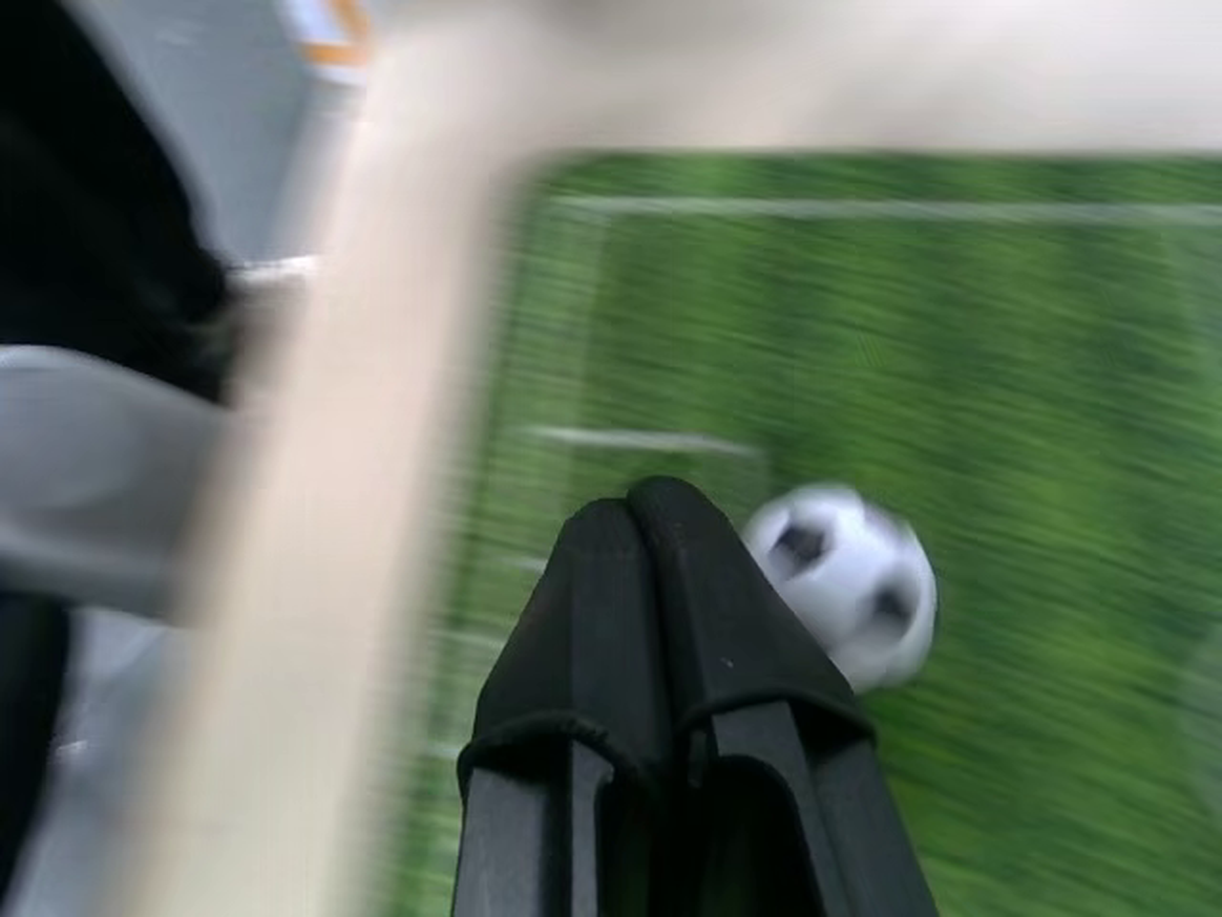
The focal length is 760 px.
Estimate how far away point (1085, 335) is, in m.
0.12
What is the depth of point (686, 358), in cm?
13.7
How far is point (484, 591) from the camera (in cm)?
11.7
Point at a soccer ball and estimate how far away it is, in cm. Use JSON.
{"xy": [846, 564], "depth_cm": 9.9}
